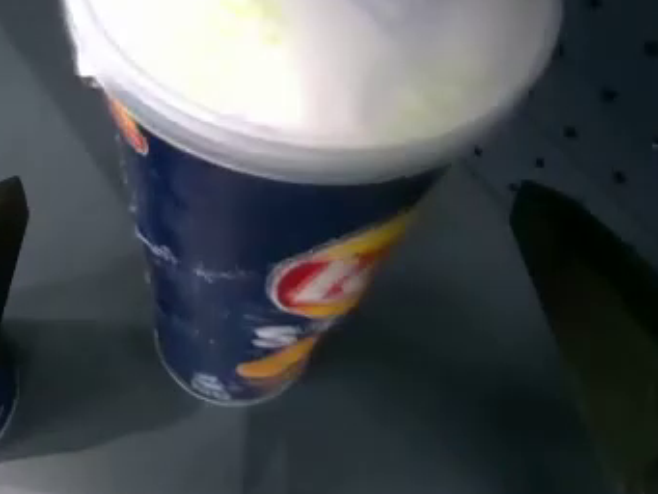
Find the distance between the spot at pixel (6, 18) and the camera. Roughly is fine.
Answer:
31 centimeters
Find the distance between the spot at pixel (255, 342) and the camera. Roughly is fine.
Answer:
16 centimeters
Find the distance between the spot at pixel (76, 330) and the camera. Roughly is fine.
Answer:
25 centimeters
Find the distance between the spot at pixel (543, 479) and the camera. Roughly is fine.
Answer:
27 centimeters
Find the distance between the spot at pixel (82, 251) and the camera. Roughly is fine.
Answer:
27 centimeters
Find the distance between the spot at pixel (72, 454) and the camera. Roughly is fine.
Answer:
24 centimeters
